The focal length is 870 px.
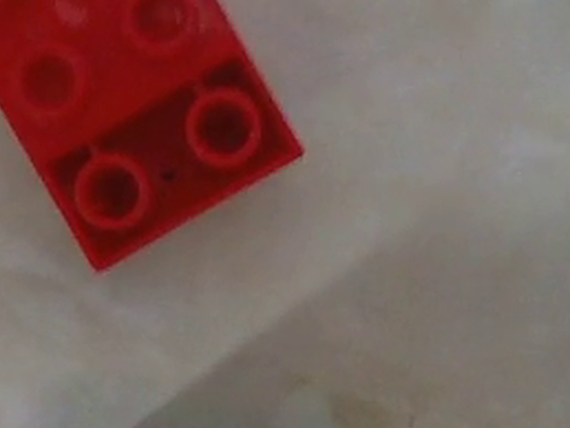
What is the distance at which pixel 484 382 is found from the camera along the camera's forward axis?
0.13 metres

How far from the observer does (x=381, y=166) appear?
132 millimetres

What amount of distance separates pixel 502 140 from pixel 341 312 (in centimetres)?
3.5

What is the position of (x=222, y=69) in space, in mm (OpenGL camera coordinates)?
(-8, 19, -114)

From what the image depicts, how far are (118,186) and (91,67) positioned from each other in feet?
0.05

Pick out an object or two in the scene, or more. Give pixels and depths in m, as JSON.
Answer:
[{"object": "red brick", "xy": [80, 20], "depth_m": 0.110}]

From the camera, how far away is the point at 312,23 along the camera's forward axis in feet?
0.43

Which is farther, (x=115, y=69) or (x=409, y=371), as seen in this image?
(x=409, y=371)

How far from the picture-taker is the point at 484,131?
5.24 inches

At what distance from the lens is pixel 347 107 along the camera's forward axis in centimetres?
13.2

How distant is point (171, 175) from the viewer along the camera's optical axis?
0.11 meters

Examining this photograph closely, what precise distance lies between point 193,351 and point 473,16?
6.5 cm

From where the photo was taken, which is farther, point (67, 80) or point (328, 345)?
point (328, 345)

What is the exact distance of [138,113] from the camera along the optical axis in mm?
111

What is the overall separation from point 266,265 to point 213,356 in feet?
0.05

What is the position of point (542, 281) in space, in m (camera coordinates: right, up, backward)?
(0.038, -0.010, -0.133)

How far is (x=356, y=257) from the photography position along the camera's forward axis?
0.433ft
